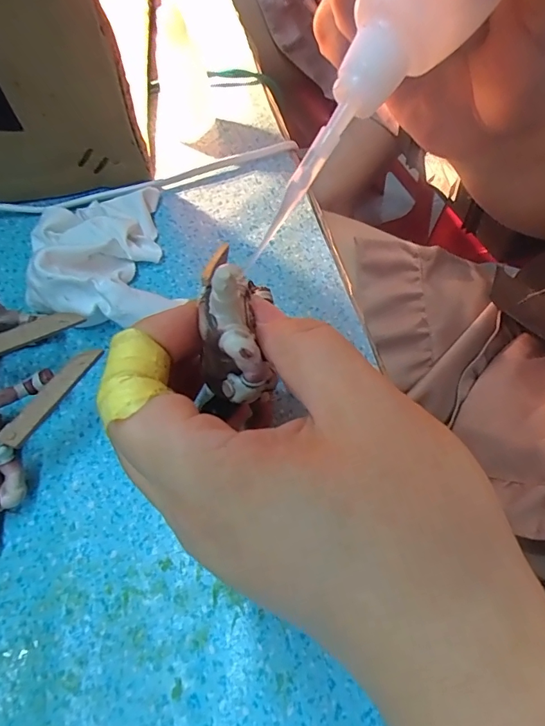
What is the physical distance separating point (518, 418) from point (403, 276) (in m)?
0.13

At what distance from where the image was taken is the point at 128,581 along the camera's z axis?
14.5 cm

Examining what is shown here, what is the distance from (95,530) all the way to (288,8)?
93.4 centimetres

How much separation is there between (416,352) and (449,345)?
2.6 cm

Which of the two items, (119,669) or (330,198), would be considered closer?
(119,669)

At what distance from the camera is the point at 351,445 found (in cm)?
9.5

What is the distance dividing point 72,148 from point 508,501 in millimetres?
322

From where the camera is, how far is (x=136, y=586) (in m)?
0.14

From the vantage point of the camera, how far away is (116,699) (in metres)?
0.13

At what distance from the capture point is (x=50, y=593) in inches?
5.64

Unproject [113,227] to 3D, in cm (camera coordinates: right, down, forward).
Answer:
(-8.0, -6.8, 21.1)

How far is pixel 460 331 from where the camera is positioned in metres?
0.33

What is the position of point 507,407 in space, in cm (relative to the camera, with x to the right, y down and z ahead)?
(15.9, 3.0, 28.5)

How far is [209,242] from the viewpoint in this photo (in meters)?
0.23

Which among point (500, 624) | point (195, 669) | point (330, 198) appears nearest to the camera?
point (500, 624)

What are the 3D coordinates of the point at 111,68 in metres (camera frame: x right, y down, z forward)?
(-0.073, -0.133, 0.191)

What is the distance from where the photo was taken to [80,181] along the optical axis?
0.788ft

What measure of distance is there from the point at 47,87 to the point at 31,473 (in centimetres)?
17.3

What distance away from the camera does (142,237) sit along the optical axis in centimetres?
21.9

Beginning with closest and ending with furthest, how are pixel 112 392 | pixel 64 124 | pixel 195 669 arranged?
pixel 112 392 < pixel 195 669 < pixel 64 124

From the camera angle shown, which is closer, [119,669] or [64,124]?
[119,669]
